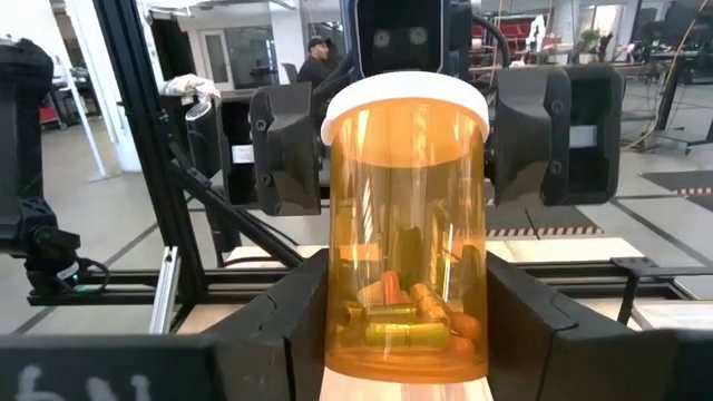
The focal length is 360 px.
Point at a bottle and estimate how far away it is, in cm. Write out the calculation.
Position in the image: (407, 126)
Edge pixels: (330, 227), (483, 228)
Size in pixels = √((483 − 330)² + (228 − 227)²) = 153 px
True size ≈ 3.9 cm
Depth = focal length × true size / size in pixels = 360 × 3.9 / 153 = 9.2 cm
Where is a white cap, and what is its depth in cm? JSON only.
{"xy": [404, 84], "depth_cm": 9.0}
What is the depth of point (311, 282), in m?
0.08
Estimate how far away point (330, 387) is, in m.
0.42
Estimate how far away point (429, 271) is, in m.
0.08
